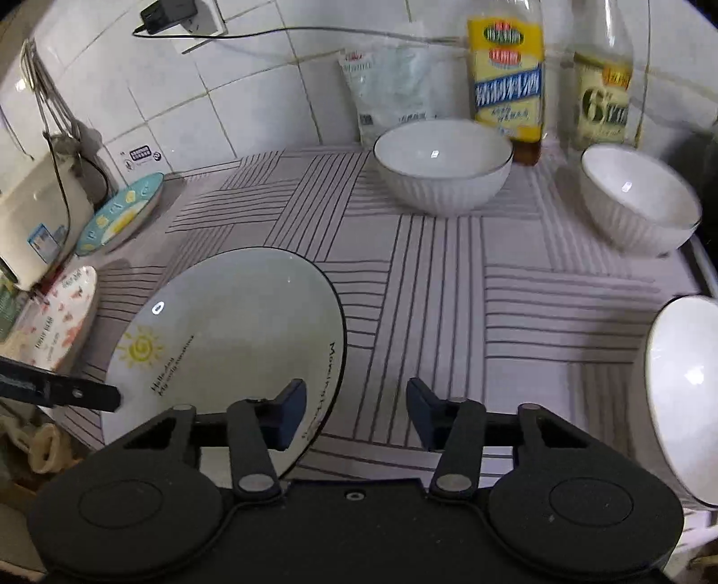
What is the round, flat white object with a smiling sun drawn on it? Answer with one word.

Plate

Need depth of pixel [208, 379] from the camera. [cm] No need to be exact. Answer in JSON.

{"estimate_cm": 24}

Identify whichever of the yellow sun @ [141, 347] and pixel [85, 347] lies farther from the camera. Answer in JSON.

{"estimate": "pixel [85, 347]"}

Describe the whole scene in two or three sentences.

A black gripper reaches over a counter or table covered with a light surface patterned in dark stripes. Several plates and white bowls are spread across it, with bottles and a packet standing at the back. Behind them is a white tiled wall with a cable running along it.

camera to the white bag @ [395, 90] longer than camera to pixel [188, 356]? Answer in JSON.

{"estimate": true}

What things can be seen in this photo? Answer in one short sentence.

There are plates, white bowls, bottles, a plastic packet, a cable and a black gripper.

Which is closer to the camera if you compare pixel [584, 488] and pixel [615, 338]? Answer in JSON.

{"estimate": "pixel [584, 488]"}

